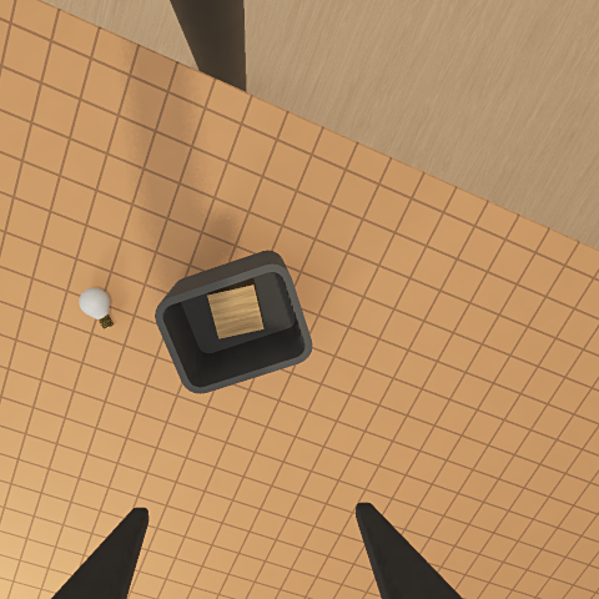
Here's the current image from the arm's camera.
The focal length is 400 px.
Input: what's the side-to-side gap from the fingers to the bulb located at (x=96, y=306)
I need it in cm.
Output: Left 16.4 cm
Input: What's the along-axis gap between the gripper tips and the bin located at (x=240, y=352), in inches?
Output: About 12.3 in
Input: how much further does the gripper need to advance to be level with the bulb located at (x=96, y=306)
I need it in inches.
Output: About 12.3 in
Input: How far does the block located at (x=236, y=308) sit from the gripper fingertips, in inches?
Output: About 11.5 in
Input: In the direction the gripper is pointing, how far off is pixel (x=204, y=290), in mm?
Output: About 256 mm
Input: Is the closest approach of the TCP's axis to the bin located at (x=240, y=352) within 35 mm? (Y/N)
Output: N
